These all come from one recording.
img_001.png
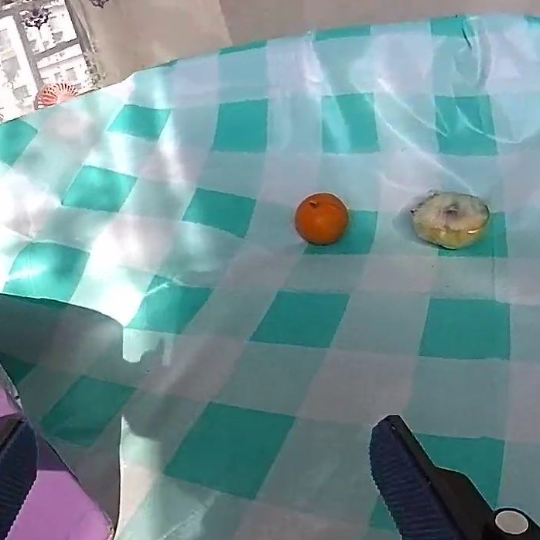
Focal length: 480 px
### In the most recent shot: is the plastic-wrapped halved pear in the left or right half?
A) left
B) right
B) right

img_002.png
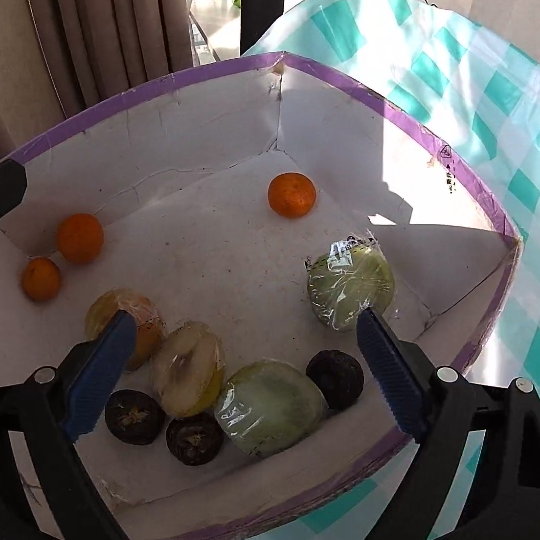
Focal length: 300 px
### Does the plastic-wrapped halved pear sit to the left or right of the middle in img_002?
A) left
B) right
A) left

